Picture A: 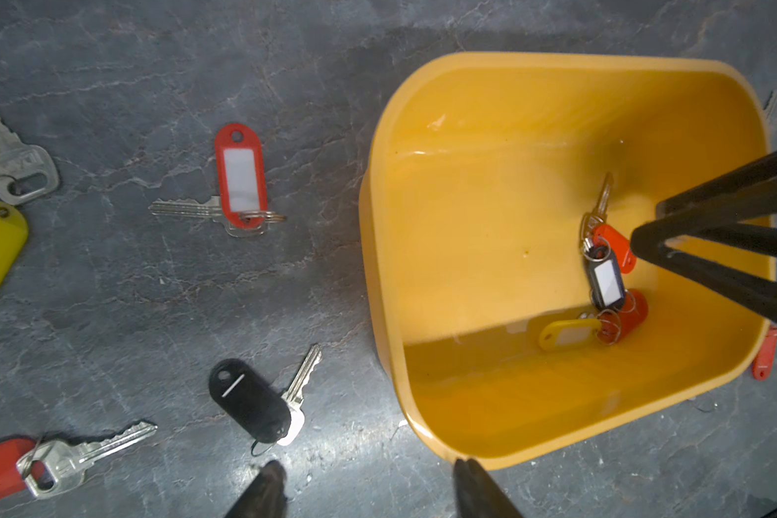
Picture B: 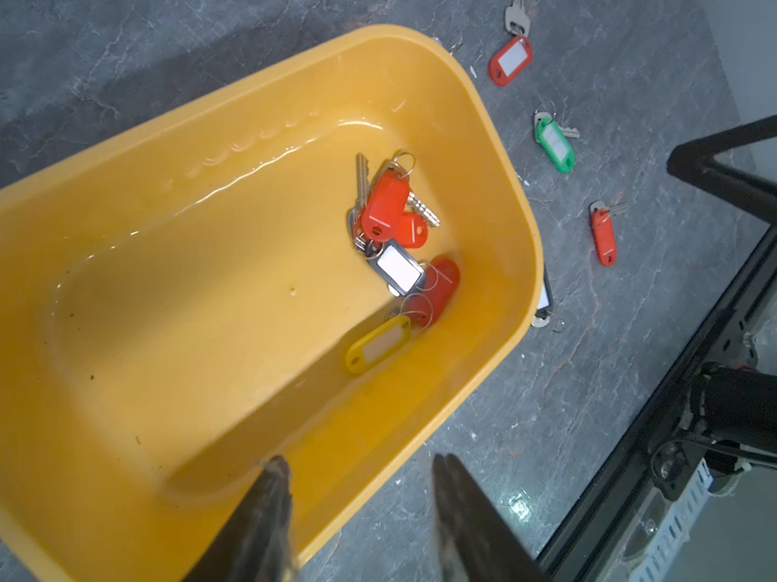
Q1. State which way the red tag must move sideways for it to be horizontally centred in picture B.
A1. Left.

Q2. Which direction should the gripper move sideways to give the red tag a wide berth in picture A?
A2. Right.

